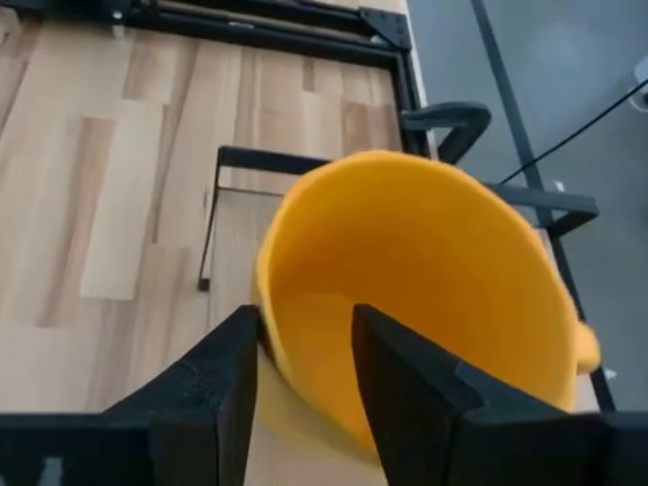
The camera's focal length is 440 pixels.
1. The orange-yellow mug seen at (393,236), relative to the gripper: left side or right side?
Confirmed: right.
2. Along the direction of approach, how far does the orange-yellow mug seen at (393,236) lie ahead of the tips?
The orange-yellow mug seen at (393,236): 0.052 m.
